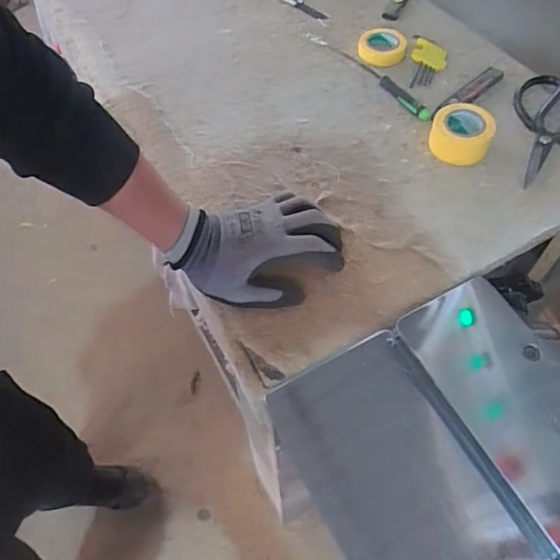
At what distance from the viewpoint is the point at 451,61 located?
0.70 m

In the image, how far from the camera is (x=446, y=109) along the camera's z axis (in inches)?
23.45

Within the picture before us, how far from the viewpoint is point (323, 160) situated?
612 mm

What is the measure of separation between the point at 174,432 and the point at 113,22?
104.3cm

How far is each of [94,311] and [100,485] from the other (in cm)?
54.2

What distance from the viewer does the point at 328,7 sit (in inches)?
31.08

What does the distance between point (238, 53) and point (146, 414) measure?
106.5 centimetres

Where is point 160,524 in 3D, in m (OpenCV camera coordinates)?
(-0.279, 0.566, 1.268)

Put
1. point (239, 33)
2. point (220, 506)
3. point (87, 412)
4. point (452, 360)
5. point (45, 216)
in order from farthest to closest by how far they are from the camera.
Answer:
1. point (45, 216)
2. point (87, 412)
3. point (220, 506)
4. point (452, 360)
5. point (239, 33)

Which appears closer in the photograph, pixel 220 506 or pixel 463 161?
pixel 463 161

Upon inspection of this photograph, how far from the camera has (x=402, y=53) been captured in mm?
700

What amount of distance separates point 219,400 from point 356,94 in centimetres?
100.2

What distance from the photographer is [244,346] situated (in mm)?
501

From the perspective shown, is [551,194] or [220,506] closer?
[551,194]

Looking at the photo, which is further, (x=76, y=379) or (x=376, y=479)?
(x=76, y=379)

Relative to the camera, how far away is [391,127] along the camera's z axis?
63.3cm

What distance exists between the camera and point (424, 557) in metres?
0.50

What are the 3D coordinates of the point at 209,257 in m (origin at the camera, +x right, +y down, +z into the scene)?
(-0.069, -0.023, 0.507)

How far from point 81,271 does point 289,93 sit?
4.016 feet

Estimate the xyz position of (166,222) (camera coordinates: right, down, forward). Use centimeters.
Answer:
(-10.6, -5.4, 48.2)

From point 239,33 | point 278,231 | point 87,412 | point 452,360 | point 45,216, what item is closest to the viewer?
point 278,231

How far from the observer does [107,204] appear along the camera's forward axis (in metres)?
0.45

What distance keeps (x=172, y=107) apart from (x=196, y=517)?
1048 millimetres
